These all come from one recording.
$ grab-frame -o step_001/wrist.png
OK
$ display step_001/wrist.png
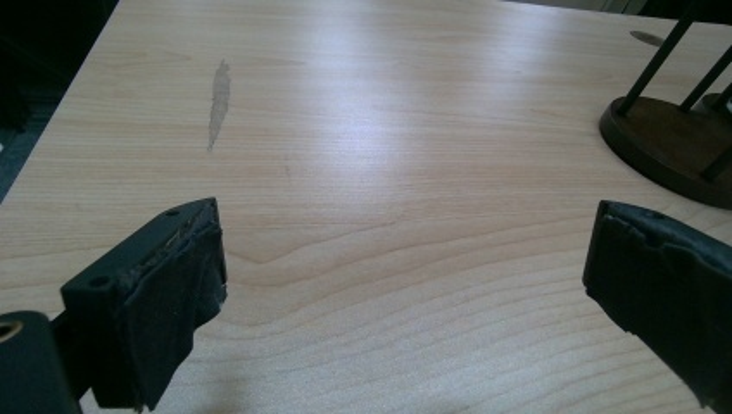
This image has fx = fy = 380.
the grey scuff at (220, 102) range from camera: 20.9 cm
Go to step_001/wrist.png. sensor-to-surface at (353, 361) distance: 12.0 cm
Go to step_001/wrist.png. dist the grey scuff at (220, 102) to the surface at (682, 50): 51.5 cm
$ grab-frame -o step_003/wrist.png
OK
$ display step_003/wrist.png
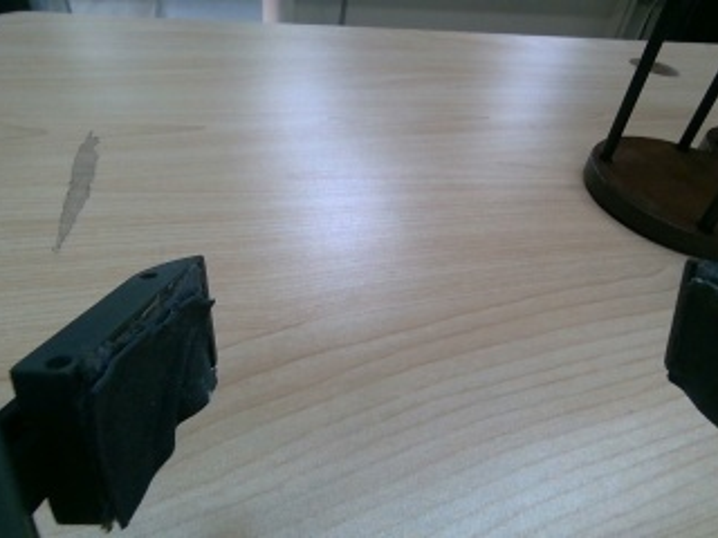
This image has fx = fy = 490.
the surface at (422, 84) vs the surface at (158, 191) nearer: the surface at (158, 191)
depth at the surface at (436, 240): 20.8 cm
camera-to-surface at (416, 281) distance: 18.8 cm
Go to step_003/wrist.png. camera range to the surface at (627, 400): 15.3 cm
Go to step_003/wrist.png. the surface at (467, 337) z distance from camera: 16.8 cm
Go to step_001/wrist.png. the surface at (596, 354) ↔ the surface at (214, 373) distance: 13.1 cm
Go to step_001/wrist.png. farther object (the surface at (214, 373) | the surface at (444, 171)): the surface at (444, 171)
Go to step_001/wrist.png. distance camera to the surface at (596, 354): 13.6 cm
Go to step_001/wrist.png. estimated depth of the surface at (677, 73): 37.2 cm
